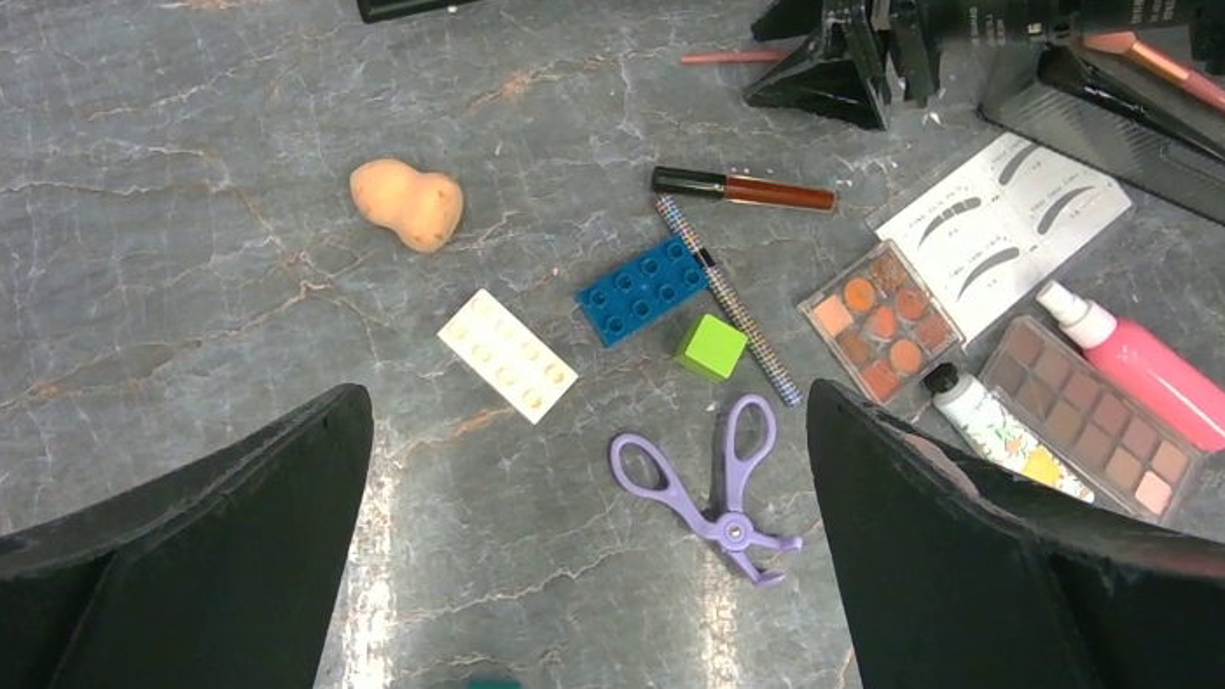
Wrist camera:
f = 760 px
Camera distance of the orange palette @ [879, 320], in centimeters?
40.7cm.

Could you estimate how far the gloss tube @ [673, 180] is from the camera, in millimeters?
398mm.

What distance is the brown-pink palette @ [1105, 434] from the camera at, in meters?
0.415m.

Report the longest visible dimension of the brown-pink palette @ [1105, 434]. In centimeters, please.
13.1cm.

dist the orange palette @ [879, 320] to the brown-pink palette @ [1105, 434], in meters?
0.144m.

